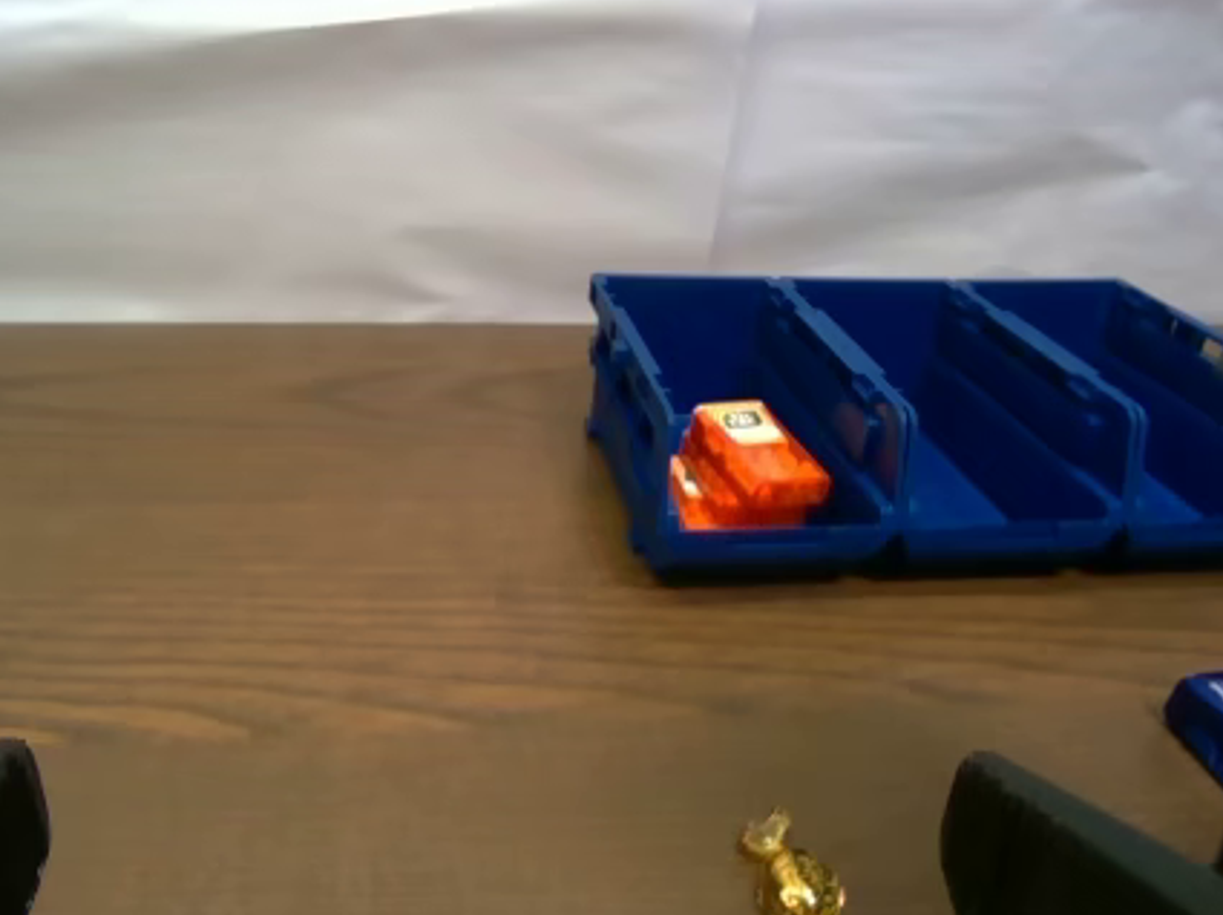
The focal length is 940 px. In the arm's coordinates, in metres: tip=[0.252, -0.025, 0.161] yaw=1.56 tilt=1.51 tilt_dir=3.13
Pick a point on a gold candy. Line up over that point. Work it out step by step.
Gold candy: pixel (795, 876)
Where the gripper would land: below the image
Error right in the image ≈ 0.094 m
Error up in the image ≈ 0.111 m
Image right, in the arm's axes = (cos(yaw), sin(yaw)) = (cos(1.56), sin(1.56)) = (0.011, 1.000)
Image up, in the arm's axes = (-sin(yaw), cos(yaw)) = (-1.000, 0.011)
Move = error right · image right + error up · image up = 0.094 · (0.011, 1.000) + 0.111 · (-1.000, 0.011) = (-0.110, 0.095) m
Target = tip + move = (0.252, -0.025) + (-0.110, 0.095) = (0.142, 0.070) m
Distance to move = √((-0.110)² + 0.095²) = 0.145 m
Already lined up (within 0.02 m)? 0.145 ≥ 0.02, so no
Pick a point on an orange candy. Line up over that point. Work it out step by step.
Orange candy: pixel (752, 461)
Where the gripper would land: below the image
Error right in the image ≈ 0.105 m
Error up in the image ≈ 0.281 m
Image right, in the arm's axes = (cos(yaw), sin(yaw)) = (cos(1.56), sin(1.56)) = (0.011, 1.000)
Image up, in the arm's axes = (-sin(yaw), cos(yaw)) = (-1.000, 0.011)
Move = error right · image right + error up · image up = 0.105 · (0.011, 1.000) + 0.281 · (-1.000, 0.011) = (-0.280, 0.108) m
Target = tip + move = (0.252, -0.025) + (-0.280, 0.108) = (-0.028, 0.083) m
Distance to move = √((-0.280)² + 0.108²) = 0.300 m
Already lined up (within 0.02 m)? 0.300 ≥ 0.02, so no
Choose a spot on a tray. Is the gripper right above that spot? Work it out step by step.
Tray: pixel (1011, 418)
Where the gripper would land: below the image
Error right in the image ≈ 0.237 m
Error up in the image ≈ 0.338 m
Image right, in the arm's axes = (cos(yaw), sin(yaw)) = (cos(1.56), sin(1.56)) = (0.011, 1.000)
Image up, in the arm's axes = (-sin(yaw), cos(yaw)) = (-1.000, 0.011)
Move = error right · image right + error up · image up = 0.237 · (0.011, 1.000) + 0.338 · (-1.000, 0.011) = (-0.335, 0.241) m
Target = tip + move = (0.252, -0.025) + (-0.335, 0.241) = (-0.083, 0.216) m
Distance to move = √((-0.335)² + 0.241²) = 0.413 m
Lined up (within 0.02 m)? 0.413 ≥ 0.02, so no
